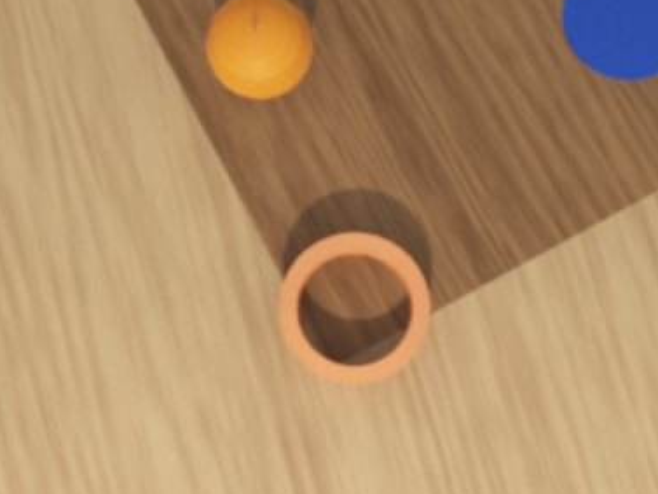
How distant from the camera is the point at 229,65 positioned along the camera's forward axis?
2.050 feet

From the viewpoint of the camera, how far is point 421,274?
63.6 cm

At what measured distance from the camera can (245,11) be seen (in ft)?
2.035

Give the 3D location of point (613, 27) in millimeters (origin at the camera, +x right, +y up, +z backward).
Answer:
(199, 153, -673)

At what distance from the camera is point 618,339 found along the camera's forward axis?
65.3 cm

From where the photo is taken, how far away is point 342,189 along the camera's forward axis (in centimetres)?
66.9

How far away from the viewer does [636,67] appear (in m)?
0.669

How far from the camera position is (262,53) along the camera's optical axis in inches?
24.30

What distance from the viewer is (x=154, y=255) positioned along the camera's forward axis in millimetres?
668

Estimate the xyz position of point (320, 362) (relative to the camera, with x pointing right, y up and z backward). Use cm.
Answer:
(-0.6, -7.4, -63.2)

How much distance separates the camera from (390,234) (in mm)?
664

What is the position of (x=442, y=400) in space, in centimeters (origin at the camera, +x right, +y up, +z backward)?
(7.6, -10.2, -65.1)
